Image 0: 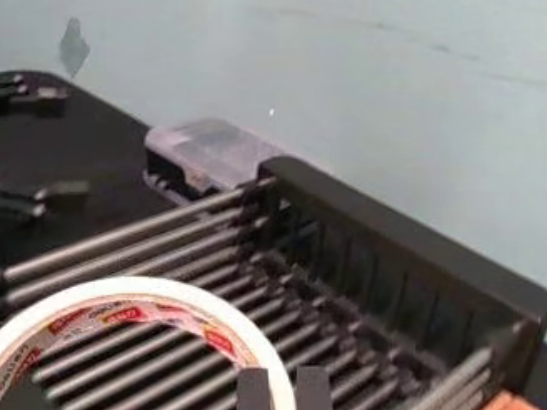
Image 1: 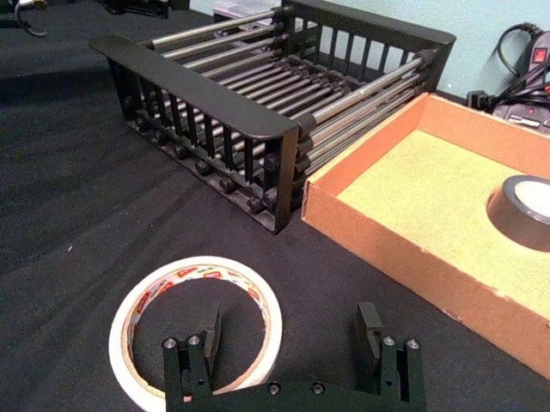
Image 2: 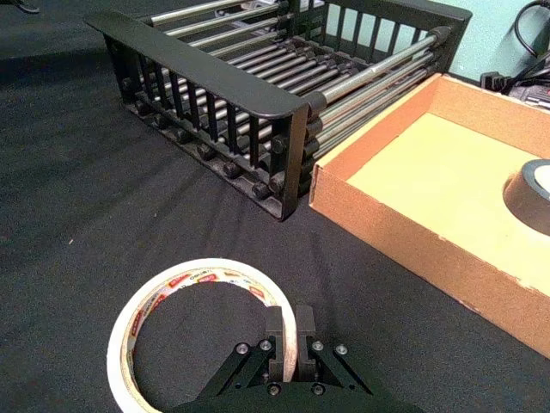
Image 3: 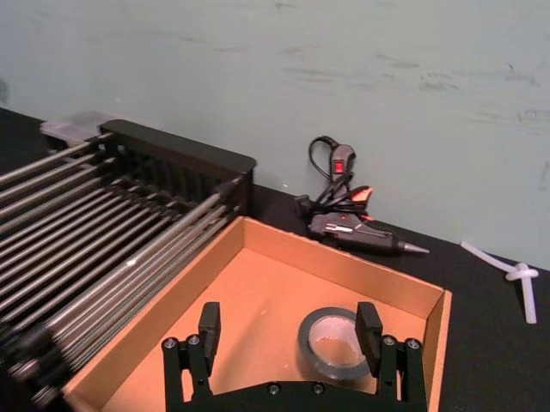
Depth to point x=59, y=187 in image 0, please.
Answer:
roughly 0.354 m
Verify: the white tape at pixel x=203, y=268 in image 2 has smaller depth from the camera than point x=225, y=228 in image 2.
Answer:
yes
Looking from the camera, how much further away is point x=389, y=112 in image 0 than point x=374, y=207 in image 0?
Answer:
roughly 0.081 m
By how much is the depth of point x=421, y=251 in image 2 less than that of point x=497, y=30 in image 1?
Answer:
0.177 m
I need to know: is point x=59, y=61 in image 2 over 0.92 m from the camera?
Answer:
no
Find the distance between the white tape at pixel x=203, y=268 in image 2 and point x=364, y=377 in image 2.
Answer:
roughly 0.103 m
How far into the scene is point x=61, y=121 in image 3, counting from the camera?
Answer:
roughly 0.505 m
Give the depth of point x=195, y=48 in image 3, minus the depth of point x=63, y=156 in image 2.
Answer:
0.127 m
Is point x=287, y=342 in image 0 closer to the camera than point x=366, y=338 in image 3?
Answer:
no
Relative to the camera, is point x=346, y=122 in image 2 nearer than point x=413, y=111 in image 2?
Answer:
yes
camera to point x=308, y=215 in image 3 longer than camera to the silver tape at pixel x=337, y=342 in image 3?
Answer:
yes
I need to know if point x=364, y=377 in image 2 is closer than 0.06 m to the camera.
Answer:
no
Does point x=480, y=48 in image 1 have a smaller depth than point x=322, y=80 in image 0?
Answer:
yes
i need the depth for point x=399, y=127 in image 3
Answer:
roughly 0.340 m
